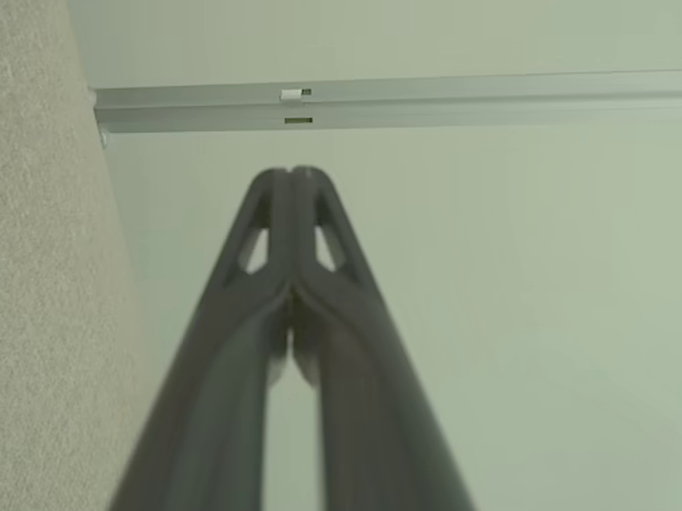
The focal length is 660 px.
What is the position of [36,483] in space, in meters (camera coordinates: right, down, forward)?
(-0.147, 0.111, 0.319)

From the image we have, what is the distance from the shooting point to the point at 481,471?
126.2 cm

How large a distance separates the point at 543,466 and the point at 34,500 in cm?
109.1

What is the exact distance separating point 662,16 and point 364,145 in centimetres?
35.0

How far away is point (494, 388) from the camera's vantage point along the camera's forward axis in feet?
3.660

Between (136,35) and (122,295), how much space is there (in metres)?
0.374

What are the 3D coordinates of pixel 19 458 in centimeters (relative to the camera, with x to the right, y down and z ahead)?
(-14.6, 9.3, 29.8)

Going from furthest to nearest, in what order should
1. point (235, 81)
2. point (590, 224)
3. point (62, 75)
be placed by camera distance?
1. point (590, 224)
2. point (235, 81)
3. point (62, 75)

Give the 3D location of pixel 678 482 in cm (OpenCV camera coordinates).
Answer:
(59.3, 39.5, 128.3)

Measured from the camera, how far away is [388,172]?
83.5cm

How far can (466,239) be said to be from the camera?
2.982ft

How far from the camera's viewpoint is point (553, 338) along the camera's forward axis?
1036 mm

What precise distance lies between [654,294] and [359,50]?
1.834 ft

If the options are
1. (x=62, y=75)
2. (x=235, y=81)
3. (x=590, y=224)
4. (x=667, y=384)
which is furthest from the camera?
(x=667, y=384)

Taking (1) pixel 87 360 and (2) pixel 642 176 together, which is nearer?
(1) pixel 87 360

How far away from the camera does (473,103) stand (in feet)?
2.512

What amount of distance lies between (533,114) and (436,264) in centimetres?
25.7

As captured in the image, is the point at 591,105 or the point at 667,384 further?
the point at 667,384

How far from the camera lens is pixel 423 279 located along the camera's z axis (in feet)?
3.140

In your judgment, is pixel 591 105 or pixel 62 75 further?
pixel 591 105

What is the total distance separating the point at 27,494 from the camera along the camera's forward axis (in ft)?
1.012

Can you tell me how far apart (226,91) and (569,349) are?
25.67 inches

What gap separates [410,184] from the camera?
847mm
